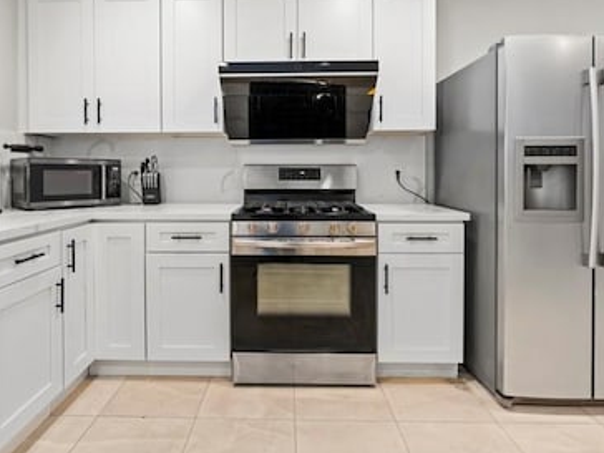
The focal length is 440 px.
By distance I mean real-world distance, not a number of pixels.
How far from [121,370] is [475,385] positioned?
1921mm

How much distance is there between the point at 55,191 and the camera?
2336 millimetres

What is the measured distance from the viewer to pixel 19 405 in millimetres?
1708

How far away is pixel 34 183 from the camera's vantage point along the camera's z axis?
2.24m

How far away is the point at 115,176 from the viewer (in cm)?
261

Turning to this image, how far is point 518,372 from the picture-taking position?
2.24 meters

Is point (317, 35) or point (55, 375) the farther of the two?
point (317, 35)

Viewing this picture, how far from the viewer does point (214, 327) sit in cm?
240

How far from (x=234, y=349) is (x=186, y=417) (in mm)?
407

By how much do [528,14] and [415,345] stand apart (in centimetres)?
234

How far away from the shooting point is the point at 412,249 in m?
2.40

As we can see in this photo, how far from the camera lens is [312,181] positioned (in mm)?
2924

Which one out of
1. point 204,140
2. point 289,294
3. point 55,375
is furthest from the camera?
point 204,140

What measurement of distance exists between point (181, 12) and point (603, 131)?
91.8 inches

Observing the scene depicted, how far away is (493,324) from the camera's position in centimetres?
230

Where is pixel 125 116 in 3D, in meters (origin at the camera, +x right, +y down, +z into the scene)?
(-1.11, -0.69, 2.60)

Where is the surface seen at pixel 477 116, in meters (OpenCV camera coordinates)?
(0.92, -0.59, 2.33)

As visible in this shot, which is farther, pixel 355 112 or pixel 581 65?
pixel 355 112

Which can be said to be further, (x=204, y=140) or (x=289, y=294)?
(x=204, y=140)

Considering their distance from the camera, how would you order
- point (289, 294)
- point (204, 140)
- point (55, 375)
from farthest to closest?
point (204, 140)
point (289, 294)
point (55, 375)

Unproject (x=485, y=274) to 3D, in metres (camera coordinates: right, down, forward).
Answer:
(0.94, 0.23, 2.36)

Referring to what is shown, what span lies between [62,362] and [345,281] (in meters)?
1.42

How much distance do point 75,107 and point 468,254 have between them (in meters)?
2.51
